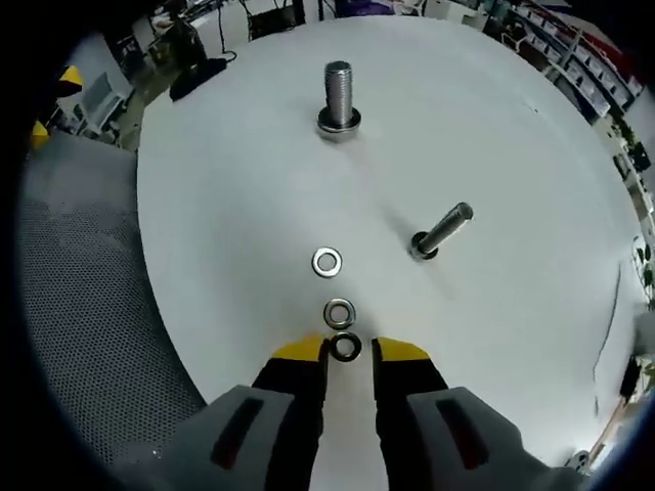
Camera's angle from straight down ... 17 deg
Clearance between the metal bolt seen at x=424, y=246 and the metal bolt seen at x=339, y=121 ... 0.09 meters
